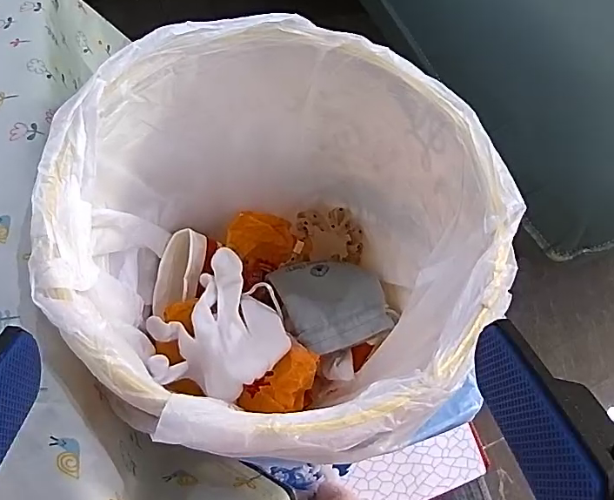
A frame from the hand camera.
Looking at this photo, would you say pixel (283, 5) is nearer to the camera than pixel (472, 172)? No.
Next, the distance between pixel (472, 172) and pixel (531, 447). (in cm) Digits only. 23.2
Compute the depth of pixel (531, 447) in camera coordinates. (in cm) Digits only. 8.8
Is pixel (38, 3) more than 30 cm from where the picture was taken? Yes.
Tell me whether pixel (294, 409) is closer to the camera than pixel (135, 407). No.
